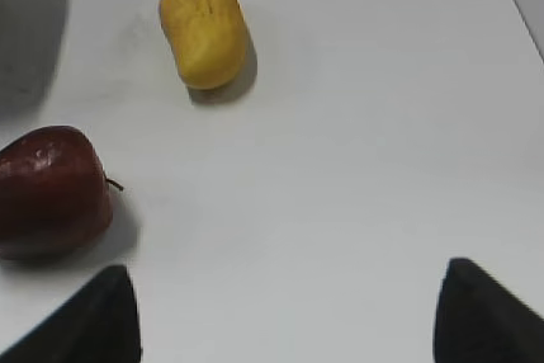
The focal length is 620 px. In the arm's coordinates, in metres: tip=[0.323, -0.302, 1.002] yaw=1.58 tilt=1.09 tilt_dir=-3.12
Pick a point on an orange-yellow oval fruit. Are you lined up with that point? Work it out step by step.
Orange-yellow oval fruit: pixel (204, 26)
Where the gripper would land if lowered straight down: below the image
Error right in the image ≈ -0.062 m
Error up in the image ≈ 0.331 m
Image right, in the arm's axes = (cos(yaw), sin(yaw)) = (cos(1.58), sin(1.58)) = (-0.009, 1.000)
Image up, in the arm's axes = (-sin(yaw), cos(yaw)) = (-1.000, -0.009)
Move = error right × image right + error up × image up = -0.062 × (-0.009, 1.000) + 0.331 × (-1.000, -0.009) = (-0.330, -0.065) m
Target = tip + move = (0.323, -0.302) + (-0.330, -0.065) = (-0.007, -0.367) m
Distance to move = √((-0.330)² + (-0.065)²) = 0.336 m
Lined up (within 0.02 m)? 0.336 ≥ 0.02, so no
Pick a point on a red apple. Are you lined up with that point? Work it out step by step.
Red apple: pixel (36, 193)
Where the gripper would land if lowered straight down: below the image
Error right in the image ≈ -0.144 m
Error up in the image ≈ 0.162 m
Image right, in the arm's axes = (cos(yaw), sin(yaw)) = (cos(1.58), sin(1.58)) = (-0.009, 1.000)
Image up, in the arm's axes = (-sin(yaw), cos(yaw)) = (-1.000, -0.009)
Move = error right × image right + error up × image up = -0.144 × (-0.009, 1.000) + 0.162 × (-1.000, -0.009) = (-0.161, -0.145) m
Target = tip + move = (0.323, -0.302) + (-0.161, -0.145) = (0.162, -0.447) m
Distance to move = √((-0.161)² + (-0.145)²) = 0.217 m
Lined up (within 0.02 m)? 0.217 ≥ 0.02, so no
